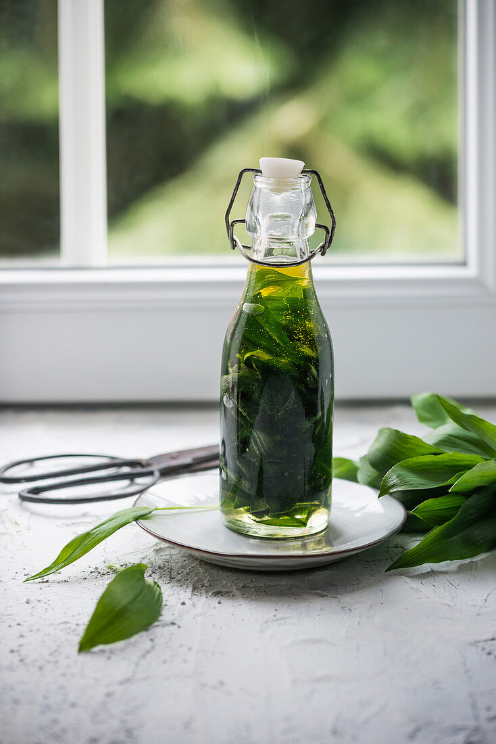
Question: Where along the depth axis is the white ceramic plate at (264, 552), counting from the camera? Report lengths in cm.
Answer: 49.7 cm or so.

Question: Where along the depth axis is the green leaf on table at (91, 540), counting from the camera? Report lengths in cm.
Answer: 51.8 cm or so.

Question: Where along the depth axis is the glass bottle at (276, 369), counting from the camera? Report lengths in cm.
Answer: 52.1 cm or so.

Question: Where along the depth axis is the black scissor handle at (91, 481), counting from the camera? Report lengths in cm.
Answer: 65.6 cm or so.

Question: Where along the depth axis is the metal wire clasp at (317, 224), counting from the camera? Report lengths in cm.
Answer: 55.8 cm or so.

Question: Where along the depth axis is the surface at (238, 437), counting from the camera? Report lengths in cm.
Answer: 53.3 cm or so.

